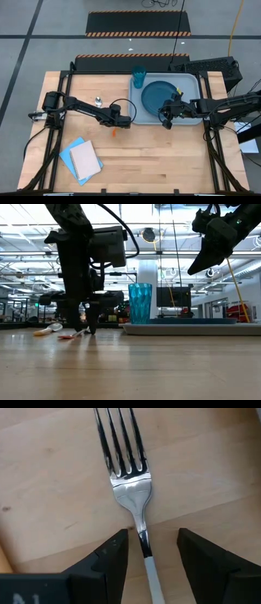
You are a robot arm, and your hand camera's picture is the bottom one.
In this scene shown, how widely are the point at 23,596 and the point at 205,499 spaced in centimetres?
10.1

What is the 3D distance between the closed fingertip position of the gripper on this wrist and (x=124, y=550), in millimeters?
24

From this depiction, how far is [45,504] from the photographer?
114 millimetres

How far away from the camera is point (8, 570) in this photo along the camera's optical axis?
10.8 centimetres

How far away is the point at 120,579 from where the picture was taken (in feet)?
0.276

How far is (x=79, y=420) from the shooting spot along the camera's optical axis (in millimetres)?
116

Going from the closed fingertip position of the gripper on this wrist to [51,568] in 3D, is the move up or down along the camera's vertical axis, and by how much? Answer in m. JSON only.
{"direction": "down", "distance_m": 0.019}

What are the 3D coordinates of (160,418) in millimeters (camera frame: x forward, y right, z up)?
(113, 19, 57)

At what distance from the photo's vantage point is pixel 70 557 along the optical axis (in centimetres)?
11.1

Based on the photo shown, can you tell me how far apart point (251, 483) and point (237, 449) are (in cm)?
2.3

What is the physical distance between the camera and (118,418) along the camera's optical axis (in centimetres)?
11.4

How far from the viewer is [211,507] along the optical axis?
0.107 m

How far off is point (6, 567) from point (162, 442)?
0.124 m

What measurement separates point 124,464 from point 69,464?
0.036 m

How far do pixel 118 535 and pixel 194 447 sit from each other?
0.238ft

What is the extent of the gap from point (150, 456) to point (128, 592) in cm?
8.6

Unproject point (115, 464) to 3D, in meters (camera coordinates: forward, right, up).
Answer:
(0.111, -0.009, 0.026)

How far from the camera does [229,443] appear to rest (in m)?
0.108

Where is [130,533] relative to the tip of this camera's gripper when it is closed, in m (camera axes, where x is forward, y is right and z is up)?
(0.000, -0.014, 0.003)

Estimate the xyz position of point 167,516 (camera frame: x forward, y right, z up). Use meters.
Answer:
(0.108, 0.023, -0.007)

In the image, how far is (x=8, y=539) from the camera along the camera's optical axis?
11.4 centimetres

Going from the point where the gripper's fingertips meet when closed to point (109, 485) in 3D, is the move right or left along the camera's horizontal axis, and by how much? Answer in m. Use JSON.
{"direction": "left", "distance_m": 0.027}
